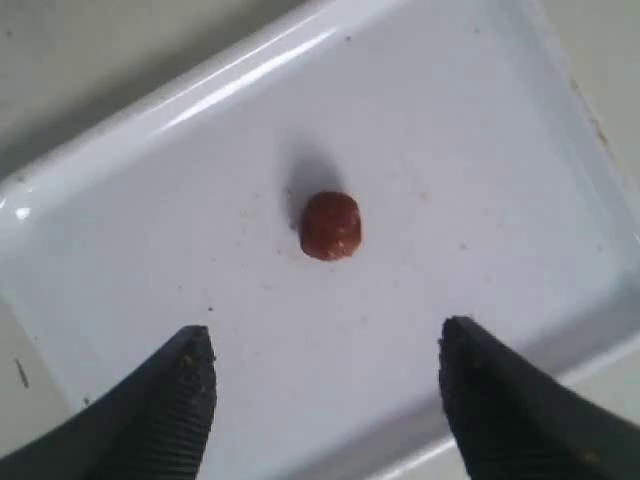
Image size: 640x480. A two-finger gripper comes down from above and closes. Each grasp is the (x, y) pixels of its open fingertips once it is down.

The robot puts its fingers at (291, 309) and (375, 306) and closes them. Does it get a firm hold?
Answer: No

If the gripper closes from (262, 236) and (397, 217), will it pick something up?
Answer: Yes

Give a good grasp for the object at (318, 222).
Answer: [[276, 223], [384, 223]]

